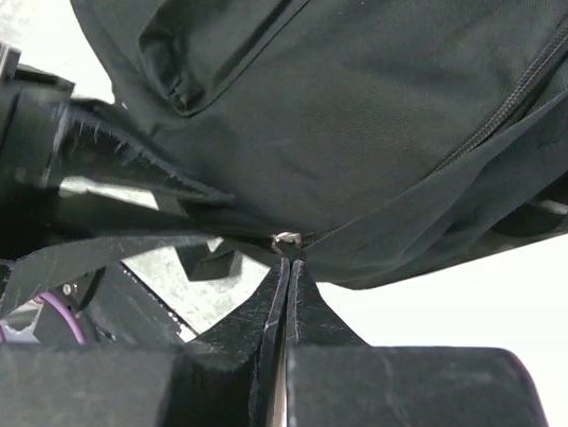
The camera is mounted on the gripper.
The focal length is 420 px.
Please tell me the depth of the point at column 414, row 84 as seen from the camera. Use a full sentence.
From the look of it, the point at column 414, row 84 is 226 millimetres from the camera.

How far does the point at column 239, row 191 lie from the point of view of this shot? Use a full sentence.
From the lens, the point at column 239, row 191 is about 267 millimetres away.

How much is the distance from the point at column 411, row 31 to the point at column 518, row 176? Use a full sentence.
As the crow flies, the point at column 411, row 31 to the point at column 518, row 176 is 98 millimetres.

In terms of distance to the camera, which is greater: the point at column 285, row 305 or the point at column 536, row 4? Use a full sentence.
Of the point at column 285, row 305 and the point at column 536, row 4, the one with the larger depth is the point at column 536, row 4.

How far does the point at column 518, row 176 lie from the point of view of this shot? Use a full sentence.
From the lens, the point at column 518, row 176 is about 214 millimetres away.

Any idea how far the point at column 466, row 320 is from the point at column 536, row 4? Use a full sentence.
The vector from the point at column 466, row 320 to the point at column 536, row 4 has a length of 176 millimetres.

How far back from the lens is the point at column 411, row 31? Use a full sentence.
From the viewpoint of this photo, the point at column 411, row 31 is 227 millimetres away.

